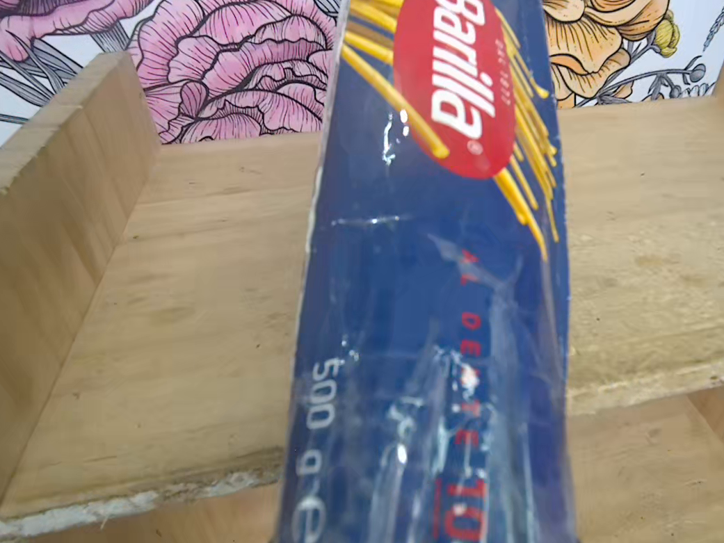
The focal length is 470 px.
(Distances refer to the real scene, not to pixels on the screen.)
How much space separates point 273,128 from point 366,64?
0.35 metres

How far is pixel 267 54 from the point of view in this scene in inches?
15.90

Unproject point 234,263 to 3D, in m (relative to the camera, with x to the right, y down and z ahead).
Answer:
(-0.052, -0.004, 0.205)

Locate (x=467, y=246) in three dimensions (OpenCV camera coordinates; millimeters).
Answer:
(19, -4, 84)

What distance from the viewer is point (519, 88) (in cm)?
11.0

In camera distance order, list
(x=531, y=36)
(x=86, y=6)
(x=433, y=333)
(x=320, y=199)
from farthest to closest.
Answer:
(x=86, y=6)
(x=531, y=36)
(x=320, y=199)
(x=433, y=333)

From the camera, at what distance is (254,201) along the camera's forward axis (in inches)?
9.42

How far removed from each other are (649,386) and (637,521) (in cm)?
22.9

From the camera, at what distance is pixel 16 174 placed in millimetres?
159

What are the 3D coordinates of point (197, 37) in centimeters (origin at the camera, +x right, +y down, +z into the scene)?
(-12.9, -17.7, 38.8)

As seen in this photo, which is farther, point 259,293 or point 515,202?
point 259,293

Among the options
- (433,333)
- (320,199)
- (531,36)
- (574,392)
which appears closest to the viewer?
(433,333)

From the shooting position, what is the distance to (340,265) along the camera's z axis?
0.270 feet

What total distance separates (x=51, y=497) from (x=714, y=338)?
20.7 cm

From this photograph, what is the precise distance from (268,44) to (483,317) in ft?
1.26

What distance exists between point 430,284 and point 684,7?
557mm

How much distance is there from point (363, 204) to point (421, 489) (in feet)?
0.15

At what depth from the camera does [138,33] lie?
0.38 m

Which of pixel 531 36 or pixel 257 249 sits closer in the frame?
pixel 531 36

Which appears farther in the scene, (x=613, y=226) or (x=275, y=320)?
(x=613, y=226)

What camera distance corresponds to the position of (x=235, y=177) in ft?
0.84

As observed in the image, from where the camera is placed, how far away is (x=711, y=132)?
26.4 centimetres

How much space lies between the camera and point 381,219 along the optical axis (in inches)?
3.41
